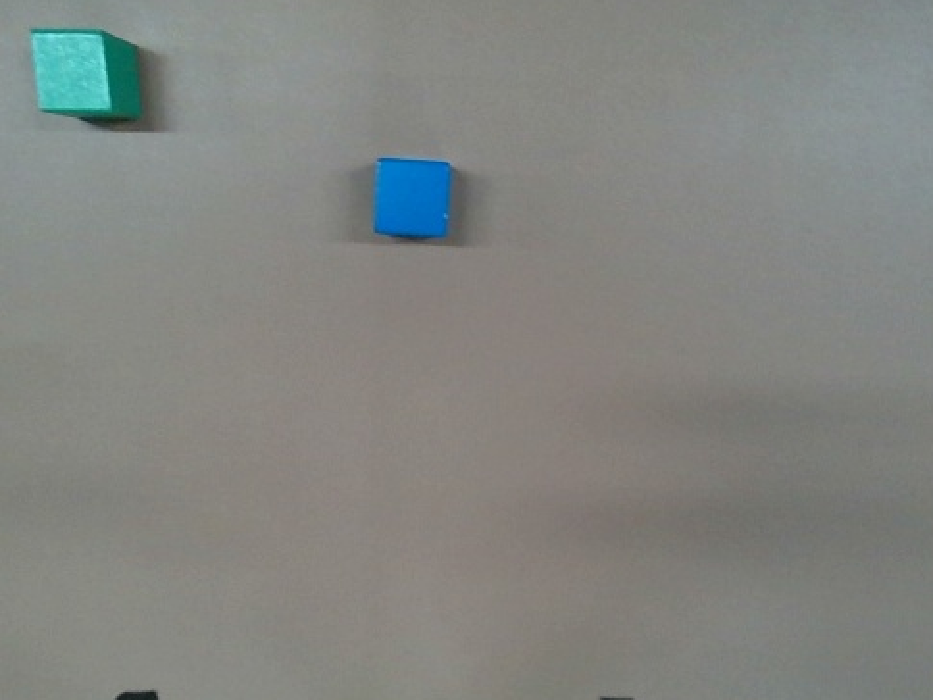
The width across the block located at [87, 70] works out to 65 millimetres.
